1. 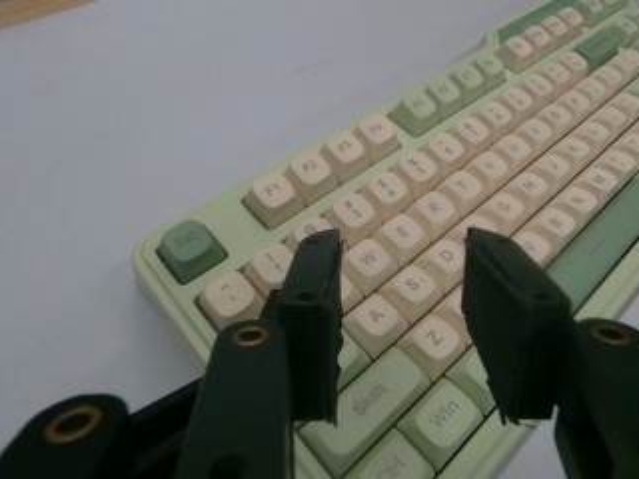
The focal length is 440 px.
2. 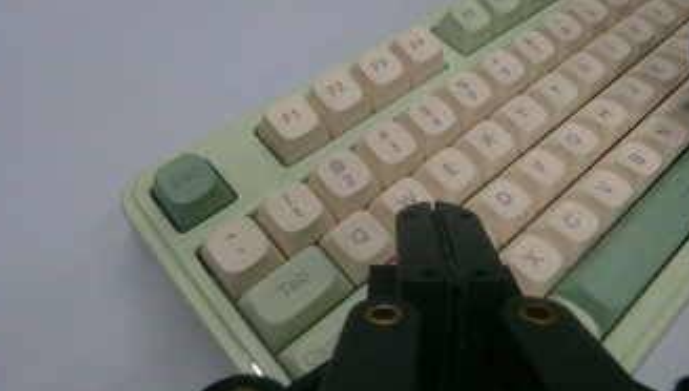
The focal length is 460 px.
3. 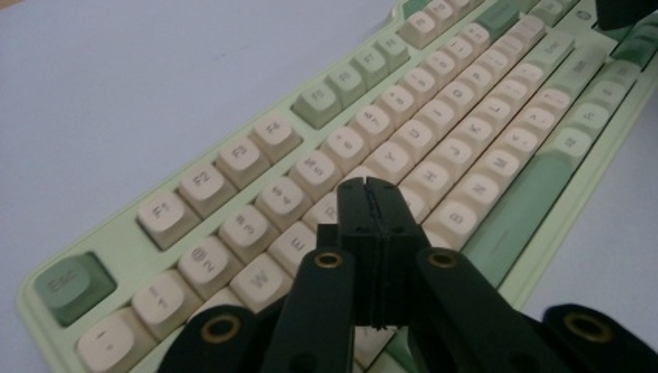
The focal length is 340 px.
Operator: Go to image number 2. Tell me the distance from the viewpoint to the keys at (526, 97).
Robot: 16.0 cm or so.
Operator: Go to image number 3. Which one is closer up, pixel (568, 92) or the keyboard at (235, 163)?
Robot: The keyboard at (235, 163) is in front.
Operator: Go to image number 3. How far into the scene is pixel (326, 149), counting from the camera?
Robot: About 14.9 cm from the camera.
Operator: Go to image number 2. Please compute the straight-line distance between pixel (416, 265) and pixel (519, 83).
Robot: Estimated: 11.5 cm.
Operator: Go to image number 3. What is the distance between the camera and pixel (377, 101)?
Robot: Roughly 16.6 cm from the viewpoint.
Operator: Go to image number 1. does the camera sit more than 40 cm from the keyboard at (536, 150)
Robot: No.
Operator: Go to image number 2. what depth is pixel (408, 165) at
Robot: 14.5 cm from the camera.
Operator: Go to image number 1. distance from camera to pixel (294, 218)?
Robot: 17.5 cm.
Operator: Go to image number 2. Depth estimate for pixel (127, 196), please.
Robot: I'd estimate 14.5 cm.
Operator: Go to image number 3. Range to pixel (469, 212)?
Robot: Roughly 13.7 cm from the viewpoint.
